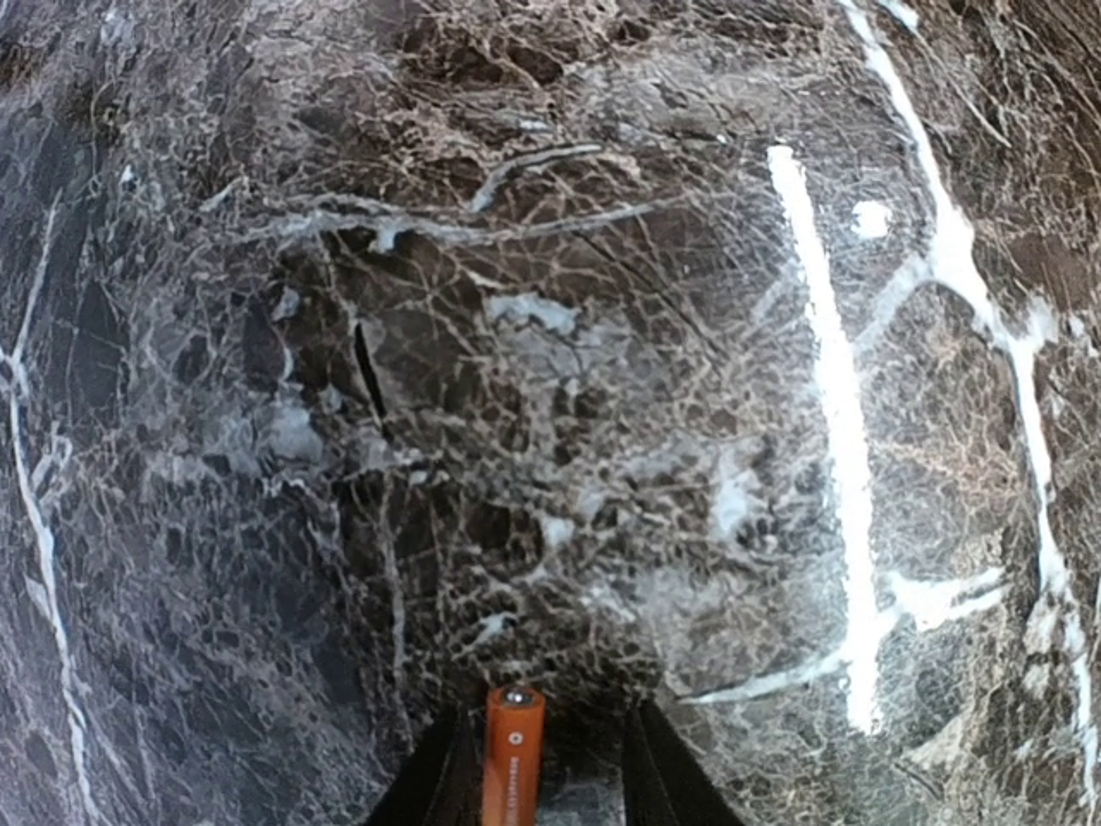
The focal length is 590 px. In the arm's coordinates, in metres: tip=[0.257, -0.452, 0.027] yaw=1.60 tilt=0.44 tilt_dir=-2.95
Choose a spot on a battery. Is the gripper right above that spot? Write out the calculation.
Battery: pixel (518, 706)
Spot straight below the gripper: (551, 724)
Error right in the image ≈ -0.006 m
Error up in the image ≈ 0.004 m
Image right, in the arm's axes = (cos(yaw), sin(yaw)) = (cos(1.60), sin(1.60)) = (-0.029, 1.000)
Image up, in the arm's axes = (-sin(yaw), cos(yaw)) = (-1.000, -0.029)
Move = error right * image right + error up * image up = -0.006 * (-0.029, 1.000) + 0.004 * (-1.000, -0.029) = (-0.004, -0.006) m
New position = tip + move = (0.257, -0.452) + (-0.004, -0.006) = (0.253, -0.458) m
Distance to move = sqrt((-0.004)^2 + (-0.006)^2) = 0.007 m
Lined up (within 0.02 m)? 0.007 < 0.02, so yes
